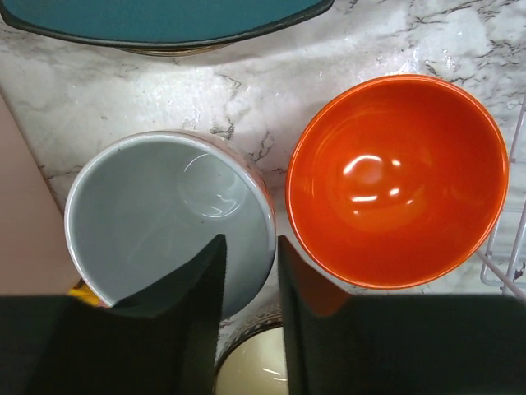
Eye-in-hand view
[request] Planning a pinch grasp: is the orange bowl seen at (x=397, y=176) narrower than the 20 cm finger gap? Write 1 for yes and 0 for no.
[reply] 1
[request] Camera distance of the teal plate seen at (x=125, y=24)? Round it.
[reply] The estimated depth of the teal plate seen at (x=125, y=24) from the camera is 16 cm.
[request] For this image, determine the depth of the orange bowl seen at (x=397, y=176). Round it.
[reply] Measured from the camera, the orange bowl seen at (x=397, y=176) is 19 cm away.
